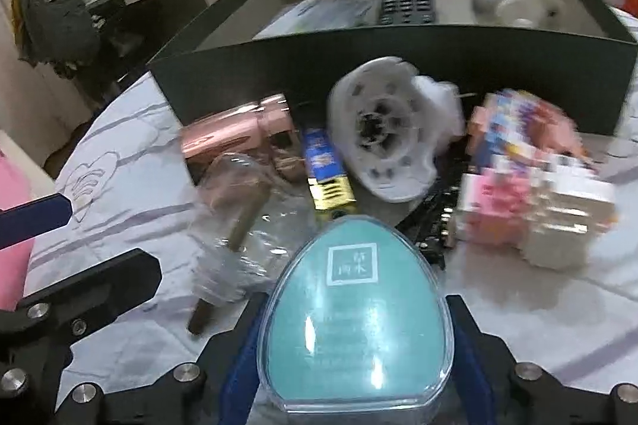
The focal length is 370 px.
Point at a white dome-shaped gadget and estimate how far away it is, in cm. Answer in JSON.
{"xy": [392, 116], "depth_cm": 14.5}
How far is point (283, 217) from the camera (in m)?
0.14
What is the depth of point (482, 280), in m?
0.13
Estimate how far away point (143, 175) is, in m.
0.21
